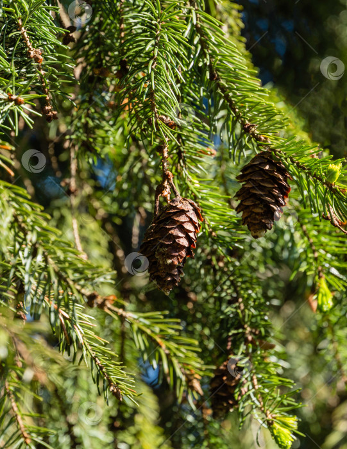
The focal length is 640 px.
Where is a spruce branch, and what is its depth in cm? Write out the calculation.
Location: (41, 73)
Endpoints: (19, 16), (54, 119)
Apparent size = sqrt((54 - 19)^2 + (119 - 16)^2) = 109 px
Real size: about 5.0 cm
Depth = focal length * real size / apparent size = 640 * 5.0 / 109 = 29.4 cm
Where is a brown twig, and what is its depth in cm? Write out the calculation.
Location: (72, 199)
Endpoints: (71, 145), (83, 258)
Apparent size = sqrt((83 - 71)^2 + (258 - 145)^2) = 114 px
Real size: about 8.1 cm
Depth = focal length * real size / apparent size = 640 * 8.1 / 114 = 45.5 cm
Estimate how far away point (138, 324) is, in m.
0.372
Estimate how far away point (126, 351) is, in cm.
48.4
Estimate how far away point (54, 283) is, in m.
0.301
